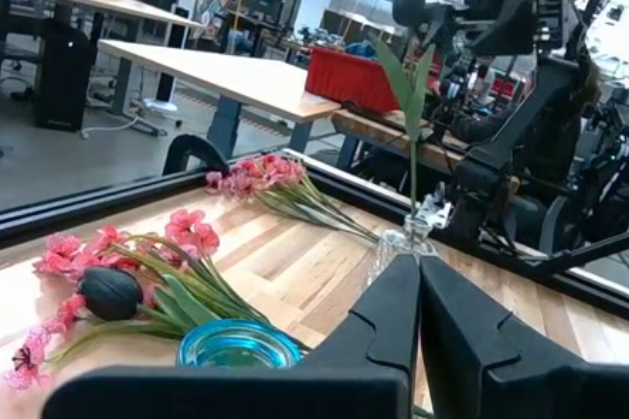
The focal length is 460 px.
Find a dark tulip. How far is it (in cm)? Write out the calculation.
Location: (111, 288)
Opposite edges: (81, 281), (136, 305)
Apparent size = sqrt((136 - 81)^2 + (305 - 281)^2) = 60 px
Physical size: about 4.4 cm
Distance from the camera = focal length * physical size / apparent size = 460 * 4.4 / 60 = 33.7 cm
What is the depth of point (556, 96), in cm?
76.7
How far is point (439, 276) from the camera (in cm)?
9.1
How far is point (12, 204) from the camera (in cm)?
209.7
